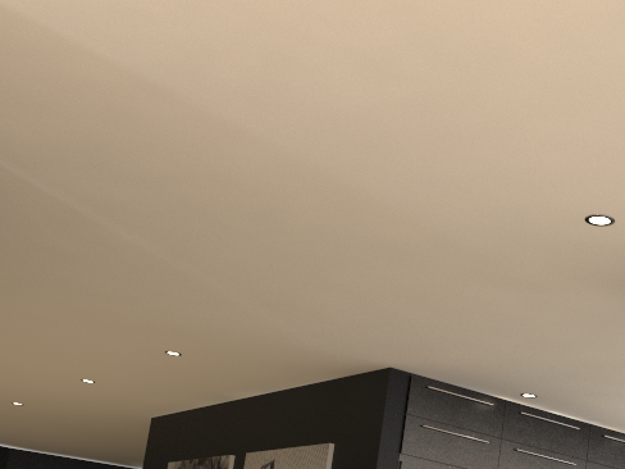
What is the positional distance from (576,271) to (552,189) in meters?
0.81

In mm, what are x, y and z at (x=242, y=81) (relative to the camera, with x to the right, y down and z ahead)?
(-197, -433, 3395)

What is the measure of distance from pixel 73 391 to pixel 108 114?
5.59 m

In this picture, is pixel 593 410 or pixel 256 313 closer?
pixel 256 313

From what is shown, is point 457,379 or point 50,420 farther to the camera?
point 50,420

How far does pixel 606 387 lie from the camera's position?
621 centimetres

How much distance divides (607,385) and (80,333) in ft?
10.3

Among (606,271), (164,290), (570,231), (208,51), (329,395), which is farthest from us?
(329,395)

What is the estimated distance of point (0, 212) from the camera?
16.2 feet

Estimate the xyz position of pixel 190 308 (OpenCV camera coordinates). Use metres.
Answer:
(-0.63, 0.38, 5.95)

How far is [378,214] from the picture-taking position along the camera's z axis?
4.23 m

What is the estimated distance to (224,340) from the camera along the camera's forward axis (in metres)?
6.53

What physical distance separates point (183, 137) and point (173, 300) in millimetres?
2126

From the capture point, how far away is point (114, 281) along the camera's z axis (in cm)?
568

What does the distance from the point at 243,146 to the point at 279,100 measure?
1.33 ft

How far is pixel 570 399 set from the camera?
6.62 m

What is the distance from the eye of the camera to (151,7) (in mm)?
3084

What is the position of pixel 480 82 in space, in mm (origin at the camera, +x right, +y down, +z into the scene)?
(460, -409, 3151)

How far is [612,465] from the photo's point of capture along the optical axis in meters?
7.19

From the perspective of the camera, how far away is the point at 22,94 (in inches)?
147

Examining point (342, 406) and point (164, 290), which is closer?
point (164, 290)

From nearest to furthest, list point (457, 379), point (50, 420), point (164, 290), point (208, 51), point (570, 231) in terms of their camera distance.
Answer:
point (208, 51)
point (570, 231)
point (164, 290)
point (457, 379)
point (50, 420)

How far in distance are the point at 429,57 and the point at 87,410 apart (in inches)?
291
